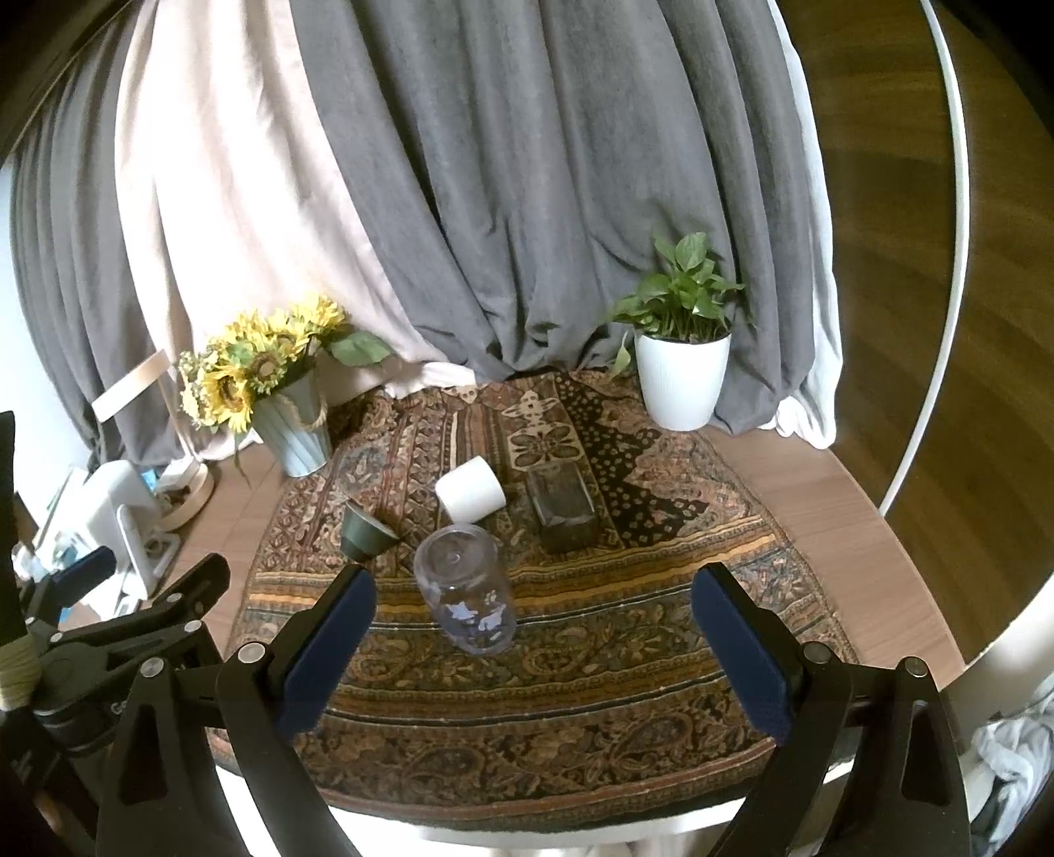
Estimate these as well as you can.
Prompt: For the white cup near (469, 496), is its width over 3 centimetres? Reply YES or NO.
Response: YES

Prompt: Give the depth of the dark green cup near (365, 529) relative to the camera. Spell it out.
Response: forty-two centimetres

Prompt: Could you check which is nearer to the camera, the white pot or the white cup near (469, 496)?
Response: the white cup

Prompt: whats closer to the camera the wooden table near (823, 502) or the patterned cloth
Response: the patterned cloth

